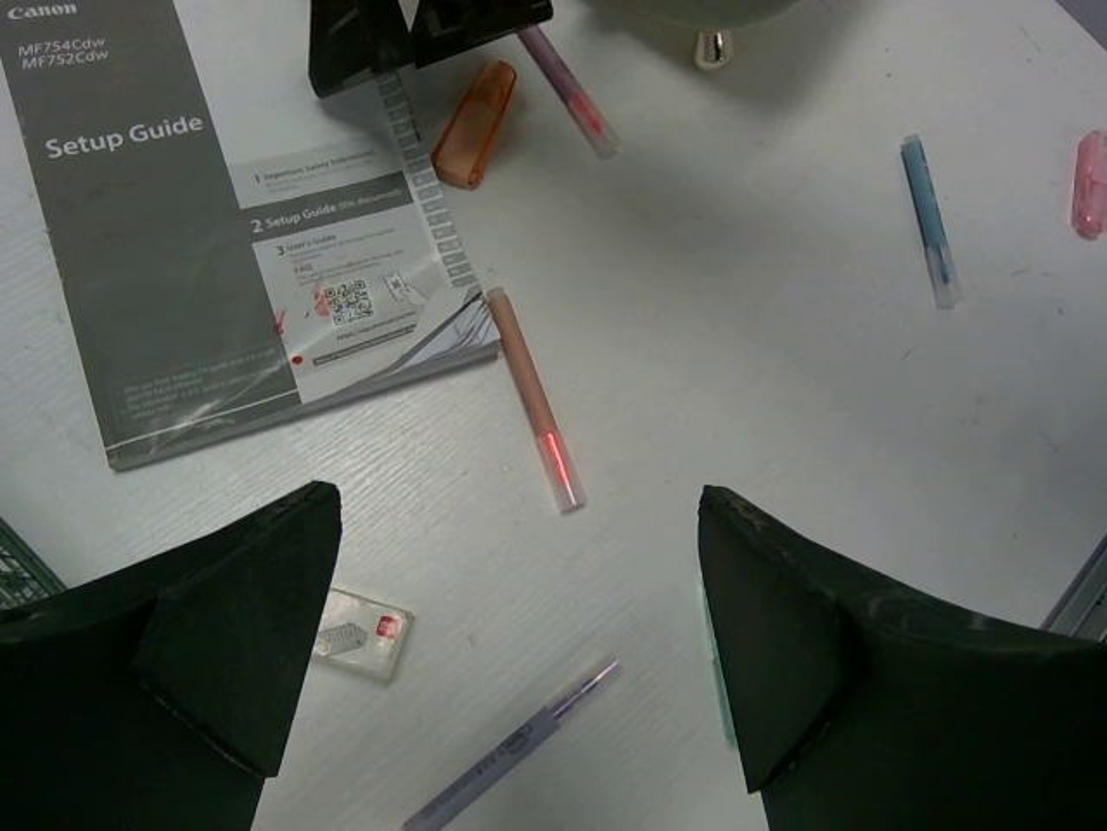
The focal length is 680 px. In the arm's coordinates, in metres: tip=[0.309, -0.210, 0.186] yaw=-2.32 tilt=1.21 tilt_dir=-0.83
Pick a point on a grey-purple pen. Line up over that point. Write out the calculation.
Grey-purple pen: pixel (585, 113)
Going straight down, the gripper lands at: (447, 576)
Error right in the picture ≈ 0.066 m
Error up in the picture ≈ 0.268 m
Picture right, in the arm's axes = (cos(yaw), sin(yaw)) = (cos(-2.32), sin(-2.32)) = (-0.681, -0.732)
Picture up, in the arm's axes = (-sin(yaw), cos(yaw)) = (0.732, -0.681)
Move = error right · picture right + error up · picture up = 0.066 · (-0.681, -0.732) + 0.268 · (0.732, -0.681) = (0.151, -0.231) m
New position = tip + move = (0.309, -0.210) + (0.151, -0.231) = (0.460, -0.441) m
Distance to move = √(0.151² + (-0.231)²) = 0.276 m
Already lined up (within 0.02 m)? 0.276 ≥ 0.02, so no
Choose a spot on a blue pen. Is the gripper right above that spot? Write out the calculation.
Blue pen: pixel (940, 260)
Going straight down, the gripper lands at: (447, 576)
Error right in the picture ≈ 0.297 m
Error up in the picture ≈ 0.201 m
Picture right, in the arm's axes = (cos(yaw), sin(yaw)) = (cos(-2.32), sin(-2.32)) = (-0.681, -0.732)
Picture up, in the arm's axes = (-sin(yaw), cos(yaw)) = (0.732, -0.681)
Move = error right · picture right + error up · picture up = 0.297 · (-0.681, -0.732) + 0.201 · (0.732, -0.681) = (-0.055, -0.354) m
New position = tip + move = (0.309, -0.210) + (-0.055, -0.354) = (0.254, -0.564) m
Distance to move = √((-0.055)² + (-0.354)²) = 0.358 m
Lined up (within 0.02 m)? 0.358 ≥ 0.02, so no
